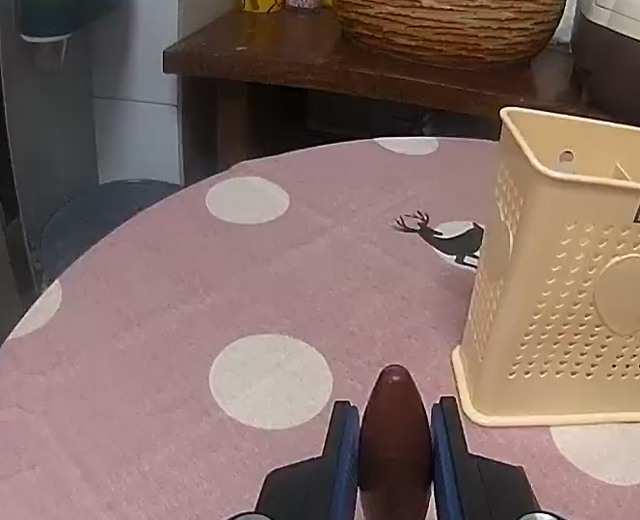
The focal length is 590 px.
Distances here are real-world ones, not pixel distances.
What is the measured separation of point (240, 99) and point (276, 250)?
0.500 metres

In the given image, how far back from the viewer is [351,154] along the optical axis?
22.02 inches

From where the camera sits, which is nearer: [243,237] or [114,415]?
[114,415]

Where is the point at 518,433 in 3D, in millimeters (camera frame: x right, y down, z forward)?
(105, 94, 296)

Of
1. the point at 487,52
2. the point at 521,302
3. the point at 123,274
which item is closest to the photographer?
the point at 521,302

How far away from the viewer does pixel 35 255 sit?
0.858m

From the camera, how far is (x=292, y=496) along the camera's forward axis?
3.45 inches

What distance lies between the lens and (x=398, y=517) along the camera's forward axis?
112mm

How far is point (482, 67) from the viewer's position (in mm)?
803

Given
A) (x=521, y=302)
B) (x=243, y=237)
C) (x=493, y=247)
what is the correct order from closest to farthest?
(x=521, y=302) → (x=493, y=247) → (x=243, y=237)

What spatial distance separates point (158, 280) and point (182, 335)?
0.058 meters

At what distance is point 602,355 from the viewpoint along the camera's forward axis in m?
0.271

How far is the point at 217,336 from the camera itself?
0.347m

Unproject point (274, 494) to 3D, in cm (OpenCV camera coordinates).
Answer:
(-0.8, 3.7, 8.9)

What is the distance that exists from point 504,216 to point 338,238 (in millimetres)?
195

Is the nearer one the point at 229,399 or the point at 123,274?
the point at 229,399

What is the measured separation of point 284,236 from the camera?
1.438 feet

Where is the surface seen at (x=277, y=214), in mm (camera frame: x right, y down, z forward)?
(-34, -35, 463)

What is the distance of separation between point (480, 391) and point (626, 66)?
0.586m

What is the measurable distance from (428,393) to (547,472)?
3.15 inches

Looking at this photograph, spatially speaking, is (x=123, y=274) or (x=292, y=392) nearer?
(x=292, y=392)

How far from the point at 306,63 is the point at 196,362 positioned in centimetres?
56.3

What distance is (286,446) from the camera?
28.5 centimetres
